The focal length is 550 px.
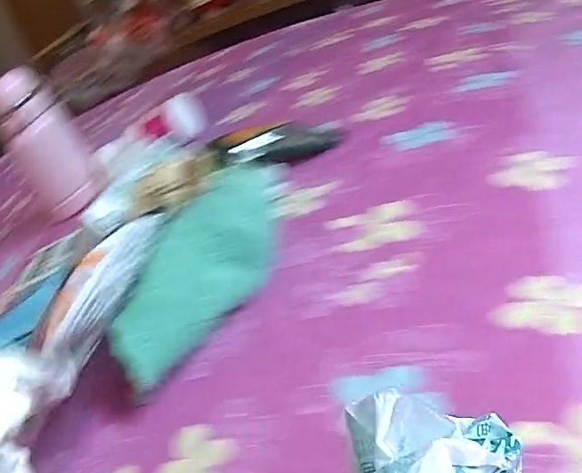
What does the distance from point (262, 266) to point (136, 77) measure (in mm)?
1500

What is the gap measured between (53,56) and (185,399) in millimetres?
2154

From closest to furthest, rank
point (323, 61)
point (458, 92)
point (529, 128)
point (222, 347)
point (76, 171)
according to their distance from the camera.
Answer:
point (222, 347)
point (529, 128)
point (458, 92)
point (76, 171)
point (323, 61)

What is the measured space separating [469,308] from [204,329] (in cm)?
13.0

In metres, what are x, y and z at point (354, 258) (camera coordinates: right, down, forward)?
(0.034, 0.012, 0.288)

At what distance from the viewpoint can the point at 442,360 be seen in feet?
0.693

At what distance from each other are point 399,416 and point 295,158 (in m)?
0.303

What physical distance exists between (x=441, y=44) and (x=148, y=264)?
1.240ft

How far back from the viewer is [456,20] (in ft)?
1.858

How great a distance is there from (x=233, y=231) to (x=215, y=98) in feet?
1.333

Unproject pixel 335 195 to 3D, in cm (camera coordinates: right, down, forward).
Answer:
(2.8, -2.6, 34.7)

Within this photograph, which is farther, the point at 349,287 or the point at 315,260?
the point at 315,260

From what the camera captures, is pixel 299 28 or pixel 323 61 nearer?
pixel 323 61

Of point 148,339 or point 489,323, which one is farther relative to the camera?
point 148,339

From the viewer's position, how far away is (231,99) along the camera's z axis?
618 millimetres

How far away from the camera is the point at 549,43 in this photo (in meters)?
0.433

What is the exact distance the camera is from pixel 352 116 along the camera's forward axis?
43.6 centimetres

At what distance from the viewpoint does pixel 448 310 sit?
231 mm

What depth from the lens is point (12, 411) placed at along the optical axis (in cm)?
15.5

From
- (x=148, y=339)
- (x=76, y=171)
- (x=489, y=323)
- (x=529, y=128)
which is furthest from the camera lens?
(x=76, y=171)

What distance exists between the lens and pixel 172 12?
157.6 cm

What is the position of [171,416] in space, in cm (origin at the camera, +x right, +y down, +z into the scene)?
(-6.2, 8.5, 25.6)

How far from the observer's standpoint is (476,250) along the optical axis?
0.254 m
